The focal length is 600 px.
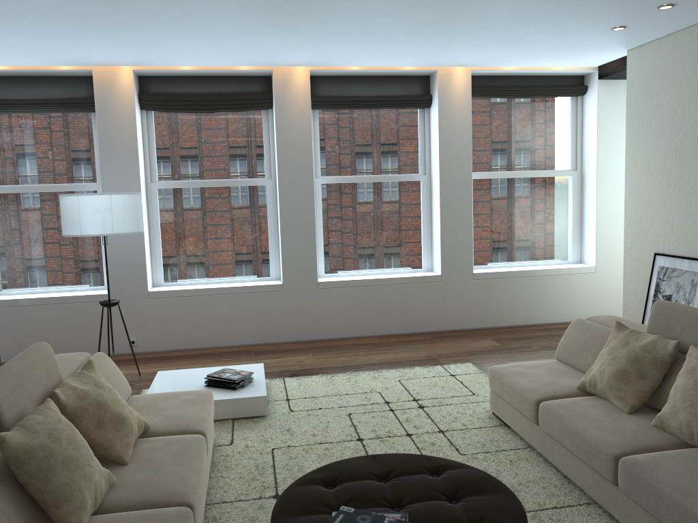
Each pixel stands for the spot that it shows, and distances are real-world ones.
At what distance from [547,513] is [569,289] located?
473 centimetres

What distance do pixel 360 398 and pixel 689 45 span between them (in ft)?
13.6

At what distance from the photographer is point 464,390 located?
16.2 ft

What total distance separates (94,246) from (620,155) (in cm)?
622

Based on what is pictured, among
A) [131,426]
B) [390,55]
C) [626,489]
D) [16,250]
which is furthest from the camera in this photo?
[16,250]

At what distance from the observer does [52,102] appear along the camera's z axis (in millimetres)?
6330

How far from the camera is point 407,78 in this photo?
7039 mm

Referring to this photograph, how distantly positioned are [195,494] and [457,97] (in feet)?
17.9

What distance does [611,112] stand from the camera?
7.20 m

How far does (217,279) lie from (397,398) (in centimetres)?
297

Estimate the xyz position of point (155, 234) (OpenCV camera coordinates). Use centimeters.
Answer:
(-218, -30, 679)

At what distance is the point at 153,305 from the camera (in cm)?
654

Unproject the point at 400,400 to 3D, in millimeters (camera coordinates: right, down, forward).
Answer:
(404, 1094, 4746)

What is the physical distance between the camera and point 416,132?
7208mm

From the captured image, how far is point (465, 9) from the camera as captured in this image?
454cm

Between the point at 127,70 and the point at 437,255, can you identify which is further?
the point at 437,255

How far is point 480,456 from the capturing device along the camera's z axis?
12.2 ft

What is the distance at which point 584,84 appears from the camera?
741 cm

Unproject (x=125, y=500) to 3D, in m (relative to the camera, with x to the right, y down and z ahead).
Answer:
(-0.95, 1.01, 2.56)

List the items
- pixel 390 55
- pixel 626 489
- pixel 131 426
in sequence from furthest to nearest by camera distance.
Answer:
pixel 390 55, pixel 131 426, pixel 626 489

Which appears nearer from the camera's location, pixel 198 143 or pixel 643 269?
pixel 643 269

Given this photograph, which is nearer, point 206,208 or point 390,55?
point 390,55

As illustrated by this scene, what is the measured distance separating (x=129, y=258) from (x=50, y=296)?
901mm
